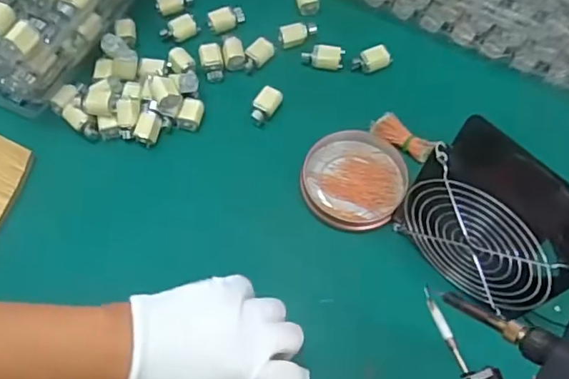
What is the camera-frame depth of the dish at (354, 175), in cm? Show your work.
Edges: (300, 180), (408, 180)
Real span parallel to the image plane ≈ 9.4 cm
Span in the image = 408 - 300 = 108 px
Focal length ≈ 540 px
Distance from the camera = focal length · real span / span in the image = 540 · 9.4 / 108 = 47.0 cm
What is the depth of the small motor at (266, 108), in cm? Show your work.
Edges: (278, 89), (253, 121)
Real span parallel to the image plane ≈ 3.6 cm
Span in the image = √((278 - 253)² + (121 - 89)²) = 41 px
Distance from the camera = focal length · real span / span in the image = 540 · 3.6 / 41 = 47.4 cm
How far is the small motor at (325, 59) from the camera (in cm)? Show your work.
Edges: (301, 53), (343, 59)
Real span parallel to the image plane ≈ 4.0 cm
Span in the image = √((343 - 301)² + (59 - 53)²) = 42 px
Distance from the camera = focal length · real span / span in the image = 540 · 4.0 / 42 = 51.4 cm
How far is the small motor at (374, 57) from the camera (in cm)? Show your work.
Edges: (351, 67), (390, 53)
Real span parallel to the image plane ≈ 3.9 cm
Span in the image = √((390 - 351)² + (67 - 53)²) = 41 px
Distance from the camera = focal length · real span / span in the image = 540 · 3.9 / 41 = 51.4 cm
